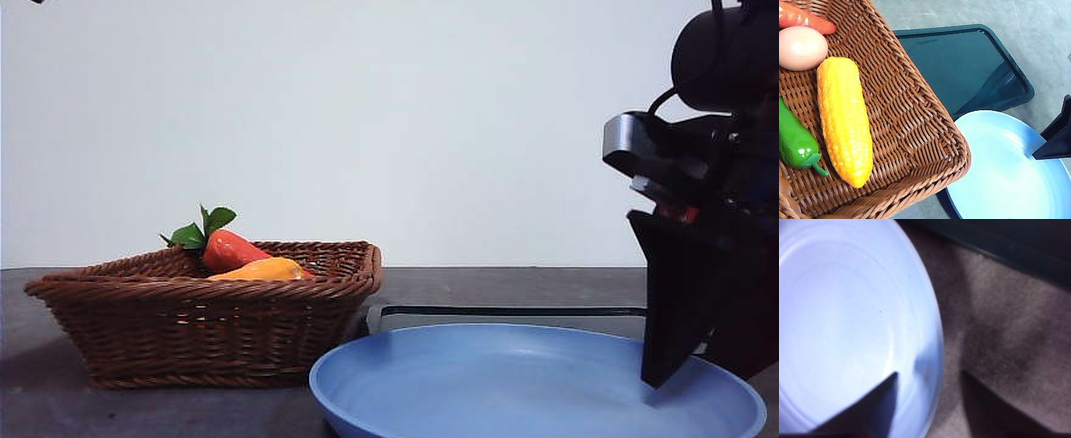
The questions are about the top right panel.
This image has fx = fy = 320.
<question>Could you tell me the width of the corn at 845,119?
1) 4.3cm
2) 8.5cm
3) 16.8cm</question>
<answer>1)</answer>
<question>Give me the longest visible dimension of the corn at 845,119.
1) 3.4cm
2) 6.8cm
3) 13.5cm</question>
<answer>3)</answer>
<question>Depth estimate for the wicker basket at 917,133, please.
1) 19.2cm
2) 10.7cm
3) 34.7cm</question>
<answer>3)</answer>
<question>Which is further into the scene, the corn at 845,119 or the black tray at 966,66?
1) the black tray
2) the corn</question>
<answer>1)</answer>
